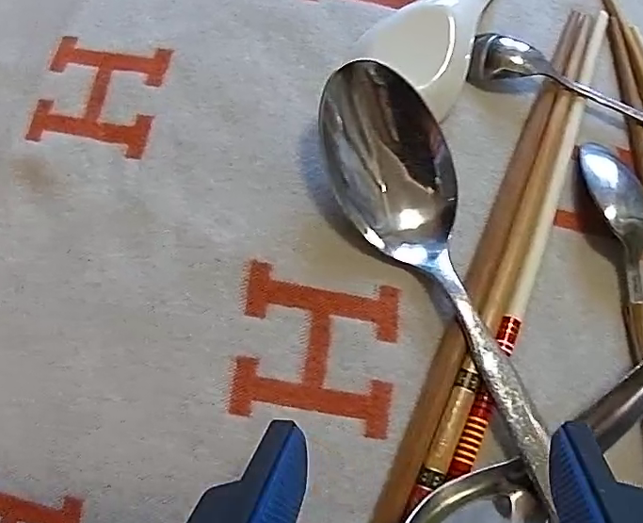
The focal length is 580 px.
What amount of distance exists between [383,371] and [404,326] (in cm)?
1.5

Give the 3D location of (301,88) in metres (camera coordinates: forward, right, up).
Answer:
(0.193, -0.008, 0.059)

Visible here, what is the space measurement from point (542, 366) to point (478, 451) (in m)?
0.035

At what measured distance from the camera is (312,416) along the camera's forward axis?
0.160 metres

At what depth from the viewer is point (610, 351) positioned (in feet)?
0.565

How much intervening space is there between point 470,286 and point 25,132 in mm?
160

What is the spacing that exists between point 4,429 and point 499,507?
15.2cm

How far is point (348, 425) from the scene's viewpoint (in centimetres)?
16.0

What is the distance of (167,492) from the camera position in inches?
5.94

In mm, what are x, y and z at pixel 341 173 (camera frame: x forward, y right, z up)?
(168, 5, 26)

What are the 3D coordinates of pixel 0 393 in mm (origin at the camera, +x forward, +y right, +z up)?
(155, -100, -38)

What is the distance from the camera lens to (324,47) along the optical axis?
19.9 cm

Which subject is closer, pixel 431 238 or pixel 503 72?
pixel 431 238

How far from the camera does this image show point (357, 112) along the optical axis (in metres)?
0.168

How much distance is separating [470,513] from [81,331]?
0.417 feet

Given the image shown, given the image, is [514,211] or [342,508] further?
[514,211]

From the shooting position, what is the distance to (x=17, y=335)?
16.1 centimetres

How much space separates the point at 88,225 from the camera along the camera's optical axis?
0.173 m

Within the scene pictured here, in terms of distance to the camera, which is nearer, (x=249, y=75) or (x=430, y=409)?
(x=430, y=409)

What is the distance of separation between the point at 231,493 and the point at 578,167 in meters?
0.164

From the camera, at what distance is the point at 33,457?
0.150 meters
